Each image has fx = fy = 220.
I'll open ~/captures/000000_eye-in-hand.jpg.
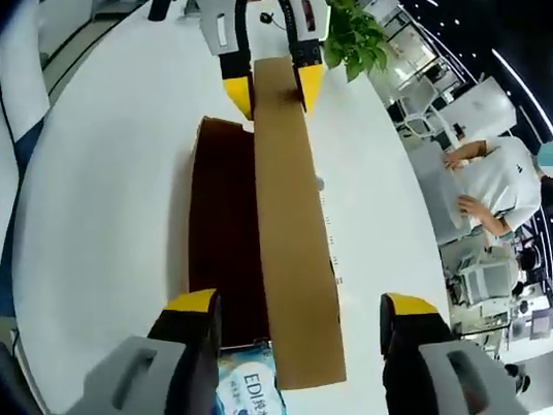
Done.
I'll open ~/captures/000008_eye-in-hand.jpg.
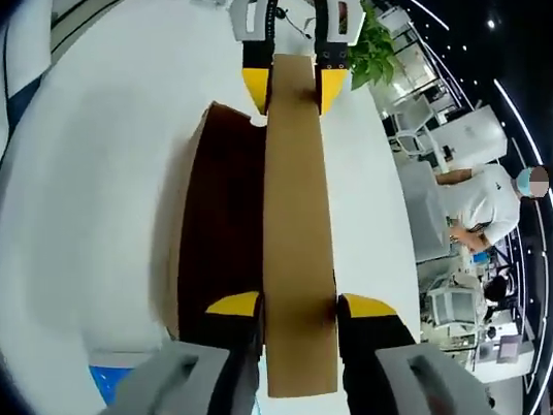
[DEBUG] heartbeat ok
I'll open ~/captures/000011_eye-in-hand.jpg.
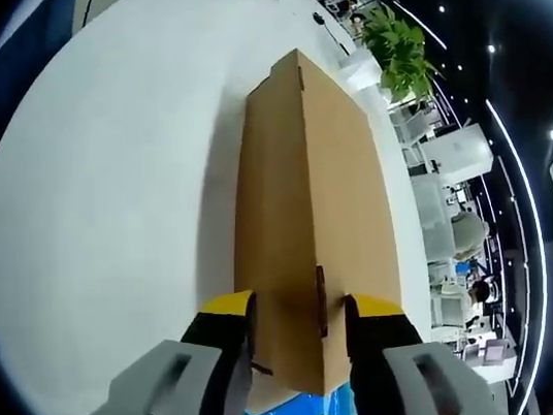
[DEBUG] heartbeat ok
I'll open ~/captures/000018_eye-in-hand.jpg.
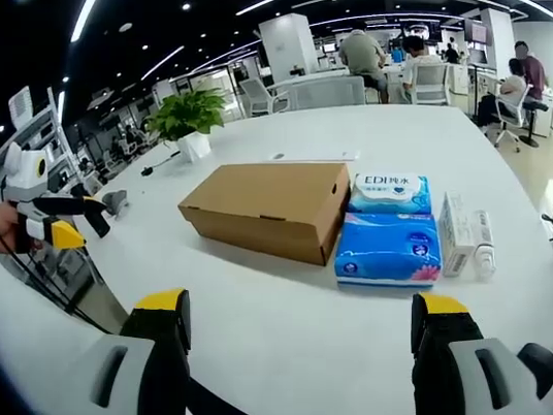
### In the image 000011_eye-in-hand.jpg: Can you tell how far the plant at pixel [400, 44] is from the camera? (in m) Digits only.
0.464

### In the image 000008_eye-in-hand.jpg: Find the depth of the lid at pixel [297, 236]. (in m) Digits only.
0.120

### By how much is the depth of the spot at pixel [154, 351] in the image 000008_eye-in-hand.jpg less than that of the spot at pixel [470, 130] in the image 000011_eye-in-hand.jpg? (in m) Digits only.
2.997

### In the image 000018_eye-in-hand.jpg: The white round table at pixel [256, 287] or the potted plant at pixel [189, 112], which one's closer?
white round table

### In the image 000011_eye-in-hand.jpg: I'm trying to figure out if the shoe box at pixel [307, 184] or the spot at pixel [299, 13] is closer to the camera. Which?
shoe box at pixel [307, 184]

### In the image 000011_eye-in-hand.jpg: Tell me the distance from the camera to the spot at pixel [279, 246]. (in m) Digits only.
0.135

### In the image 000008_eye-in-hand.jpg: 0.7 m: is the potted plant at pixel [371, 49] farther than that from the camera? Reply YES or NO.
NO

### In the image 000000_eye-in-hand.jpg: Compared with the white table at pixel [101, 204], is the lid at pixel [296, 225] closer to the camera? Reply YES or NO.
YES

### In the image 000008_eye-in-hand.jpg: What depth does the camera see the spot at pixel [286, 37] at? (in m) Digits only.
0.645

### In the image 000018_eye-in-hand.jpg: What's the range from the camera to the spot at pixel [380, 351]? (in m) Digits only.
0.191

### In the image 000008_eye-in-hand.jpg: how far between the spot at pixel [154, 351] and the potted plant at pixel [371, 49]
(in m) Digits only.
0.738

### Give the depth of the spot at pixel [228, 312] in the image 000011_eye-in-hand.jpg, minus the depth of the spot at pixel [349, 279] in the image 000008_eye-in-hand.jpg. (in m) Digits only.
-0.384

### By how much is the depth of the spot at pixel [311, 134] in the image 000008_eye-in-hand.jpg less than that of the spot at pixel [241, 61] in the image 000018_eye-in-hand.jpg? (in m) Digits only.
4.898

